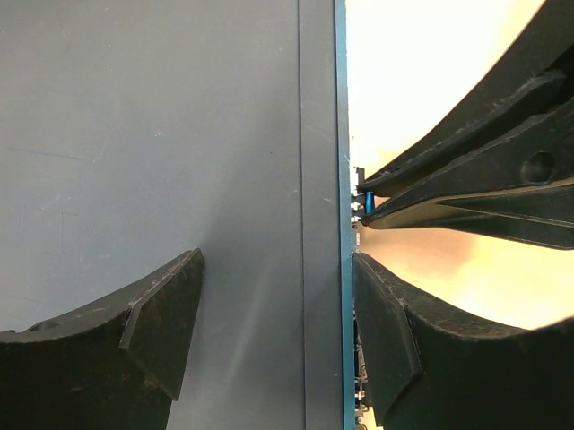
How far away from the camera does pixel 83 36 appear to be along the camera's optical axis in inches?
6.22

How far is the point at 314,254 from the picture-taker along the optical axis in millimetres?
149

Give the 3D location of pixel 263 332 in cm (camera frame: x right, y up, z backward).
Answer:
(-1.1, -4.7, -14.7)

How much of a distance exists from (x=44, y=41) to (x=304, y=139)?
12.7 centimetres

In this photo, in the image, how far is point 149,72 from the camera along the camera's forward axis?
0.156 meters

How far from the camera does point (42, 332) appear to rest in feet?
0.211

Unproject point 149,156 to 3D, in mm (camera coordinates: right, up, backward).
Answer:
(-61, 28, -153)

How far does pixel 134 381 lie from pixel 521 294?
0.180 metres

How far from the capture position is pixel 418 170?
0.138 m

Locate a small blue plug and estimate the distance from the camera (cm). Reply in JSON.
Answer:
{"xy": [369, 203], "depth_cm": 15.9}

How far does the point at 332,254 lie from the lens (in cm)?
15.0

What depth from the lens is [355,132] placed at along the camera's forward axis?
18.8 centimetres

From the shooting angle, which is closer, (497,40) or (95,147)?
(95,147)

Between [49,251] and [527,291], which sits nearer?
[49,251]

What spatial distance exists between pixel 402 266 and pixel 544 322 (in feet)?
0.245

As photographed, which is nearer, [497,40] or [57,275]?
[57,275]

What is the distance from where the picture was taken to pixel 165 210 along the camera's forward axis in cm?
15.1

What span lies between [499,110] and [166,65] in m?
0.134
